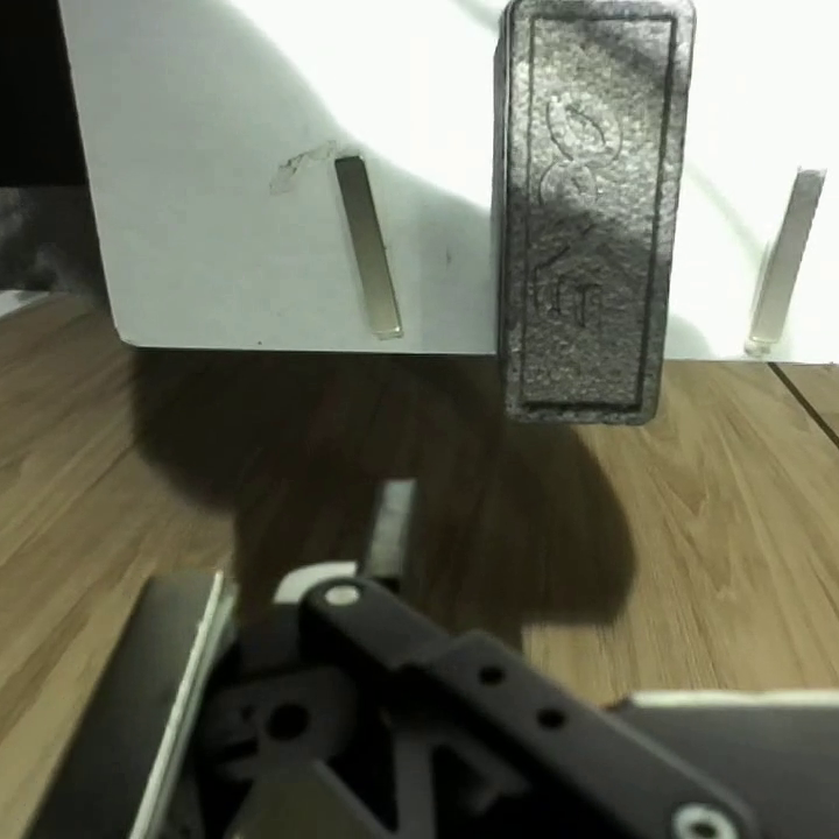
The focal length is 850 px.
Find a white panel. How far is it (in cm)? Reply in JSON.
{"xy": [224, 256], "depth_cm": 29.5}
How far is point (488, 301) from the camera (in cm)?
29.4
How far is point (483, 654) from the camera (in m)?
0.094
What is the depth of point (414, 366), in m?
0.926
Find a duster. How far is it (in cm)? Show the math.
Pixel: (591, 221)
Edges: (496, 205), (675, 213)
Apparent span = sqrt((675 - 496)**2 + (213 - 205)**2) = 179 px
True span ~ 5.1 cm
Depth = focal length * true span / apparent span = 850 * 5.1 / 179 = 24.2 cm
